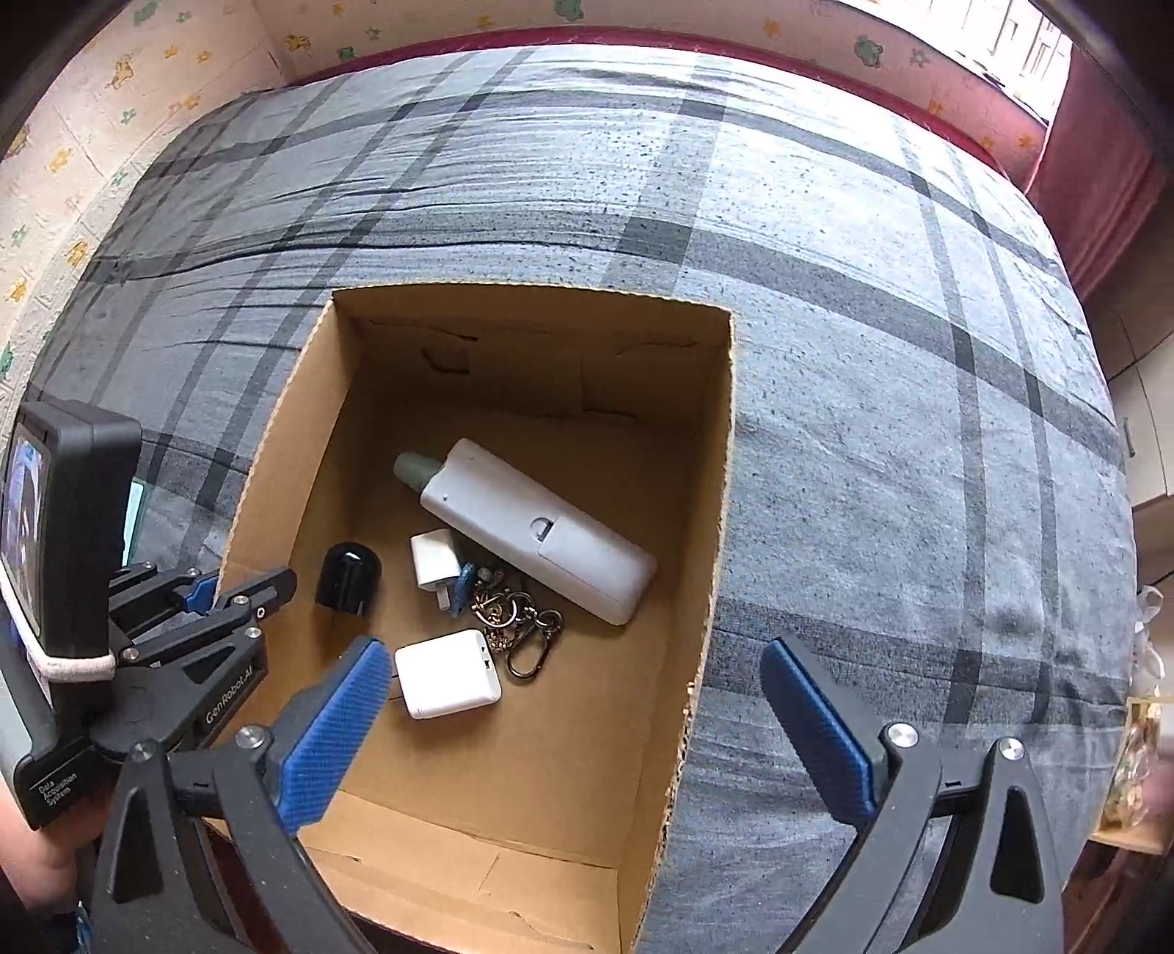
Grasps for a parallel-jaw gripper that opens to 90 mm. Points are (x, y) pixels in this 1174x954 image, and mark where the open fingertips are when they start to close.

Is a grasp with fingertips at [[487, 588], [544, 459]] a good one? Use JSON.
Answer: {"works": false, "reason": "blocked"}

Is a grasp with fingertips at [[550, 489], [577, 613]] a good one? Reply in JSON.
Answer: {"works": false, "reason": "slips"}

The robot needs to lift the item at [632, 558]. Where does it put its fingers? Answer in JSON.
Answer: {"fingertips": [[513, 588], [575, 489]]}

